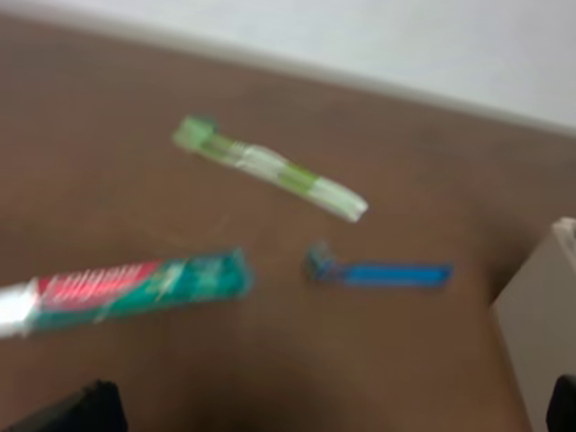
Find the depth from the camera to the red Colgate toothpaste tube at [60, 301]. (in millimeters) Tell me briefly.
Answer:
Somewhere near 248 mm.
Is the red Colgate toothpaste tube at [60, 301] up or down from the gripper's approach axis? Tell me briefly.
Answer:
Shift down.
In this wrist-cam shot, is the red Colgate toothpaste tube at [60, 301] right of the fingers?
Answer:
no
